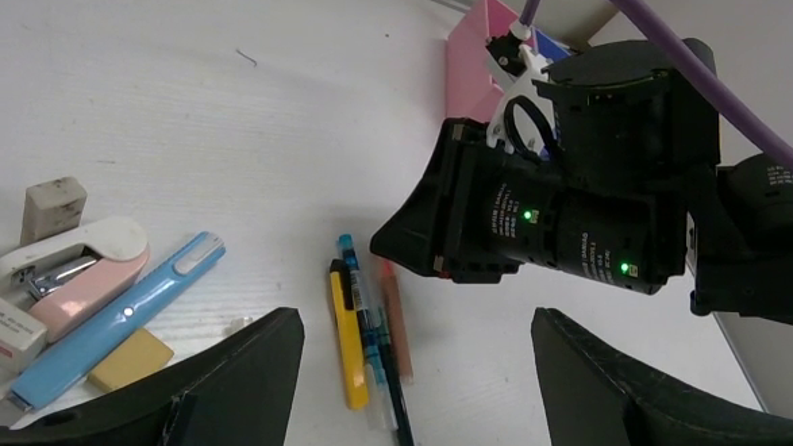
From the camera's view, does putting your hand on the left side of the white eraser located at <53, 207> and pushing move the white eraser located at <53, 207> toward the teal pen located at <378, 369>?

Yes.

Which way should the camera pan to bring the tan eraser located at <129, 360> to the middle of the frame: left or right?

Left.

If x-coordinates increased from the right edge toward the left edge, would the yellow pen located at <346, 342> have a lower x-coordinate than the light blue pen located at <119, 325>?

Yes.

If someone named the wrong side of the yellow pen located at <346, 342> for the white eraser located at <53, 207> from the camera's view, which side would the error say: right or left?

Right.

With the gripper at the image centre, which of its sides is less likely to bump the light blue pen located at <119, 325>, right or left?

Right.

